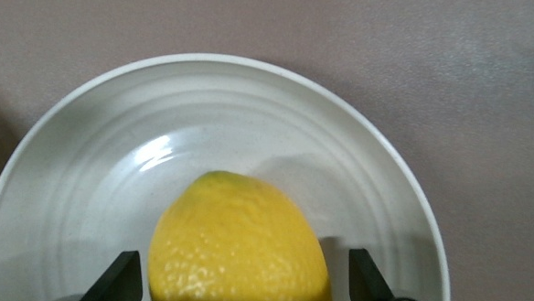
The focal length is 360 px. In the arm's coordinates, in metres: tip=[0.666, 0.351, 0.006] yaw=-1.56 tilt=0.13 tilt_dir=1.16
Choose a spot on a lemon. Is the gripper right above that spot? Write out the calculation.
Lemon: pixel (237, 271)
Spot straight below the gripper: (246, 254)
Error right in the picture: about 0.008 m (measured in the arm's xy plane; from this camera angle, the point appears left of the landing spot)
Error up in the picture: about 0.021 m (measured in the arm's xy plane; from this camera angle, the point appears below the landing spot)
Picture right, in the arm's axes = (cos(yaw), sin(yaw)) = (cos(-1.56), sin(-1.56)) = (0.011, -1.000)
Picture up, in the arm's axes = (-sin(yaw), cos(yaw)) = (1.000, 0.011)
Move = error right * picture right + error up * picture up = 0.008 * (0.011, -1.000) + 0.021 * (1.000, 0.011) = (0.021, -0.008) m
Target = tip + move = (0.666, 0.351) + (0.021, -0.008) = (0.687, 0.343) m
Length of the move = sqrt(0.021^2 + (-0.008)^2) = 0.022 m
Lined up (within 0.02 m)? 0.022 >= 0.02, so no
